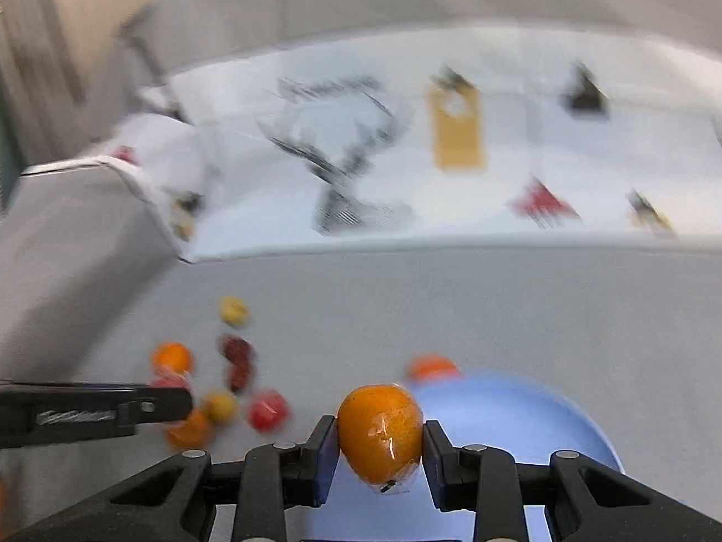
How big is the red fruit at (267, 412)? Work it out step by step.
Physical size ≈ 3.0 cm
Edges: (253, 398), (281, 425)
Size in pixels = √((281 − 253)² + (425 − 398)²) = 39 px
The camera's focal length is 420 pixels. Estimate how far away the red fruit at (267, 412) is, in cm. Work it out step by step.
Distance from the camera = focal length × physical size / size in pixels = 420 × 3.0 / 39 = 32.3 cm
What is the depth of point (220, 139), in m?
0.50
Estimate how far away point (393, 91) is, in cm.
46.7
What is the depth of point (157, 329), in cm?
41.8
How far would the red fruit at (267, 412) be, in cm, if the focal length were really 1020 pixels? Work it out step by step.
Distance from the camera = focal length × physical size / size in pixels = 1020 × 3.0 / 39 = 78.5 cm
